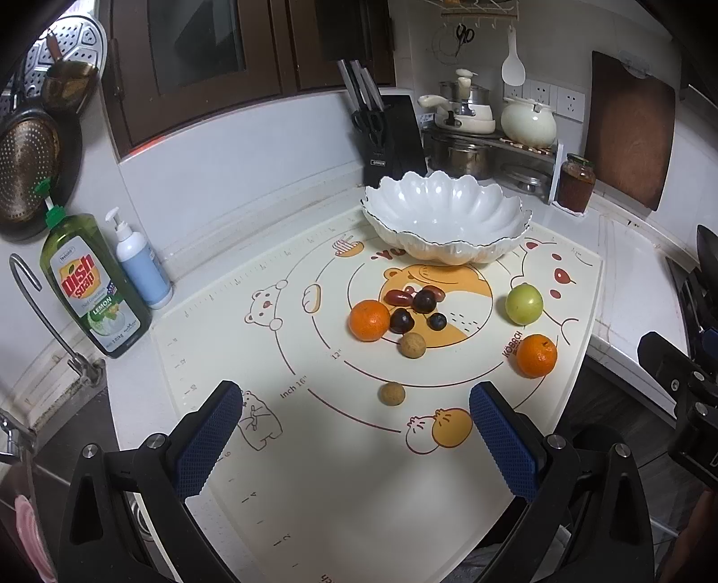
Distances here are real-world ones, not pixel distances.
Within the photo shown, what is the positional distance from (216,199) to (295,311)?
0.949 ft

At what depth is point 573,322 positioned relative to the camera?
0.944 feet

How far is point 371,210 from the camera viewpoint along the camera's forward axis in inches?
17.20

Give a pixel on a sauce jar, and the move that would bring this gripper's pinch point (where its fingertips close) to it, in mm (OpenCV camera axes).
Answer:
[578,182], offset (543, -333, 328)

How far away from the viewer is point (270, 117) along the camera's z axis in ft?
1.401

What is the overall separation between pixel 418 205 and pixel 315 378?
1.281 ft

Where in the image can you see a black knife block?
(391,135)

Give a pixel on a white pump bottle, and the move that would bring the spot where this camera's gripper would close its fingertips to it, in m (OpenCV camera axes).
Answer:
(142,263), offset (-0.330, -0.099, 0.199)

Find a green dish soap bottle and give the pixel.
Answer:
[92, 287]

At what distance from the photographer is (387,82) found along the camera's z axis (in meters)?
0.629

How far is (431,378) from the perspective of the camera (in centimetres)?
26.6

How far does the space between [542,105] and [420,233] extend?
489 millimetres

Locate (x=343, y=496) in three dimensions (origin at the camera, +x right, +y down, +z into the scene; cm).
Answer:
(-1.0, 16.1, 19.0)

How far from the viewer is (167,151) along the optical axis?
330mm

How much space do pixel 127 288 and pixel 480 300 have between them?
19.89 inches

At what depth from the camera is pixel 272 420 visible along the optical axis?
0.246 m

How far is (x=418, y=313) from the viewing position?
1.083 ft

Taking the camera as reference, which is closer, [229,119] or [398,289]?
[398,289]

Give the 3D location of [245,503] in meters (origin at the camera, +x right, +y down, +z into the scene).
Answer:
(-0.099, 0.178, 0.185)

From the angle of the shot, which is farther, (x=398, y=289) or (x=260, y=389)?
(x=398, y=289)

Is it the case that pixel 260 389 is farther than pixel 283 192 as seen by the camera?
No
